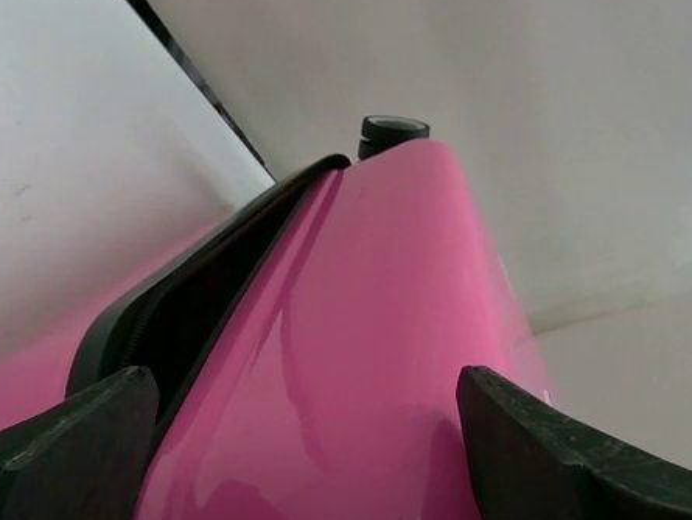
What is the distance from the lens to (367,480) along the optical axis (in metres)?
0.131

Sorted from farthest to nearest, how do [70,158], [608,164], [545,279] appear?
[545,279] → [608,164] → [70,158]

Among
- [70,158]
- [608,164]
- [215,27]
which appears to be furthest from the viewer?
[608,164]

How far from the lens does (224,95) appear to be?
573mm

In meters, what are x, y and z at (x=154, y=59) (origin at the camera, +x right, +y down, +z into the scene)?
(-0.149, -0.155, 0.481)

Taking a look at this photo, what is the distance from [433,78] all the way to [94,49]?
0.300 meters

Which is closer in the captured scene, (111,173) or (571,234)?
(111,173)

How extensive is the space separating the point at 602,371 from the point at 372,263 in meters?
0.823

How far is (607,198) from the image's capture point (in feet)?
2.437

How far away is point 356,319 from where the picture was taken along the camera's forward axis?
0.172 metres

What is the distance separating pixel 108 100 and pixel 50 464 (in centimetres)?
36.4

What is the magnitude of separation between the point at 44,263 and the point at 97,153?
98 millimetres

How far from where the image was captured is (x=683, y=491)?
7.0 centimetres

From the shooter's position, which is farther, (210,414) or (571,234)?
(571,234)

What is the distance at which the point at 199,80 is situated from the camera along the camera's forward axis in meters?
0.551

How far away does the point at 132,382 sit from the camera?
13.1 centimetres

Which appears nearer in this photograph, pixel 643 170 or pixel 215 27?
pixel 215 27

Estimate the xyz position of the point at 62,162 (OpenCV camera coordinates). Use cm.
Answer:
(-16.3, -5.6, 34.9)

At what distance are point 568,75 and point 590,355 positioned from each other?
49.3cm

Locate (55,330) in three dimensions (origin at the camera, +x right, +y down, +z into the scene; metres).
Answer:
(-0.148, 0.036, 0.302)

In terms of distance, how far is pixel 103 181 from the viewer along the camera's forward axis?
378 millimetres

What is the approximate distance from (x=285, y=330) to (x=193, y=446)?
0.144 ft

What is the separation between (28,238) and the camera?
0.307 meters
